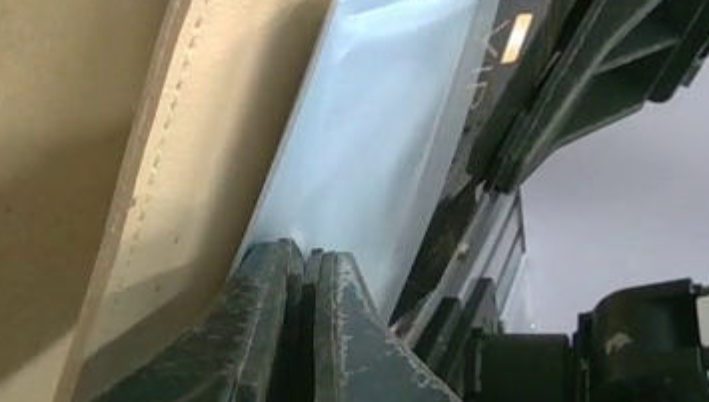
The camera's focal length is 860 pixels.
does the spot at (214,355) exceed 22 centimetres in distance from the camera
no
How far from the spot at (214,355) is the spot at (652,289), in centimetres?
46.0 centimetres
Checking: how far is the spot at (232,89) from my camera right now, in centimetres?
12.3 centimetres
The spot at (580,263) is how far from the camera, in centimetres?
82.0 centimetres
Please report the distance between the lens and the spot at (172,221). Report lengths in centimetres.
12.4 centimetres
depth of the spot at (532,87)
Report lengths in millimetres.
209 millimetres
